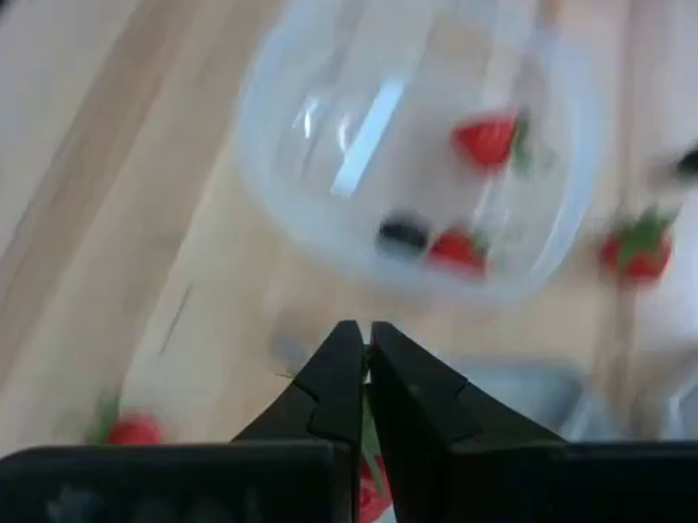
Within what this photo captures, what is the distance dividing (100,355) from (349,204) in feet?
0.452

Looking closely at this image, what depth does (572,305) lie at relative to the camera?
261 mm

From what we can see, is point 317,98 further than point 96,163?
Yes

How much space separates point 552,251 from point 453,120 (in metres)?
0.101

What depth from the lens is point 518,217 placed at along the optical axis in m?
0.269

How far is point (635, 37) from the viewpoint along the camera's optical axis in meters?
0.338

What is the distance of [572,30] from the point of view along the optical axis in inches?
12.94

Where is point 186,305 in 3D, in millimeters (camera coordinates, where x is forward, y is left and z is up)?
(220, 75, -20)

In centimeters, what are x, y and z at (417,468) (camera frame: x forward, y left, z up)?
(7.4, -1.0, -3.2)

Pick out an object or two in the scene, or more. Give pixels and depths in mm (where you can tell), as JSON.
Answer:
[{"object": "dark berry", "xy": [405, 230], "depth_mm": 223}, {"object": "strawberry", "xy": [373, 490]}]

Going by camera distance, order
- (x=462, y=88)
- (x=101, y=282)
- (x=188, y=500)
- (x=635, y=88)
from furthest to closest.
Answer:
(x=635, y=88), (x=462, y=88), (x=101, y=282), (x=188, y=500)

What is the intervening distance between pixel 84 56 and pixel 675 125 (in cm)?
36.3

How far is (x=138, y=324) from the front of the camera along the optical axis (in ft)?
0.697

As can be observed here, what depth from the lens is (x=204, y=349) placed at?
0.215 metres

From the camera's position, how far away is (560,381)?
0.237m

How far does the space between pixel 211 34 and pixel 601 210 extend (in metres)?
0.248

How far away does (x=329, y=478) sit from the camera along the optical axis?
35mm

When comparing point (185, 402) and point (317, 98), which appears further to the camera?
point (317, 98)
